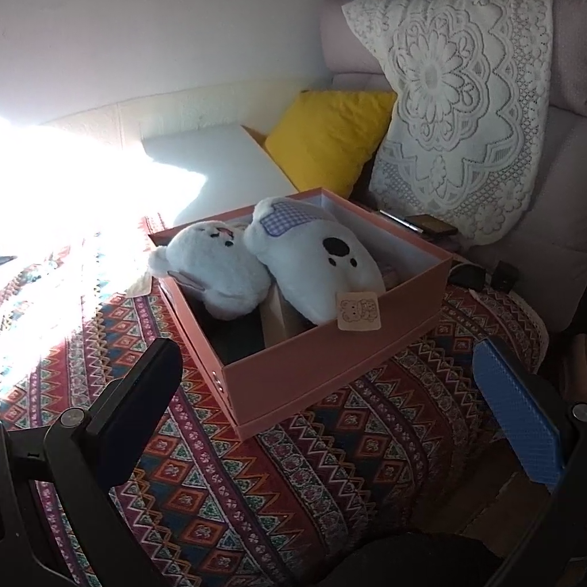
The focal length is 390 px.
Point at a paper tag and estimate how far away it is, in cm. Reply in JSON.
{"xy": [358, 309], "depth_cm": 43.7}
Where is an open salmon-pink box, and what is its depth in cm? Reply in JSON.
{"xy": [323, 361], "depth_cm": 44.1}
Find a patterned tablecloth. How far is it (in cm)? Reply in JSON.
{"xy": [336, 475], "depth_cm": 37.9}
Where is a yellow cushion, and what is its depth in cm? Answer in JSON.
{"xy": [329, 137], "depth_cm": 88.7}
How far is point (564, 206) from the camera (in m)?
0.600
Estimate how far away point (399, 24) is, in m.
0.732
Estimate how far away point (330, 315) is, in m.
0.436
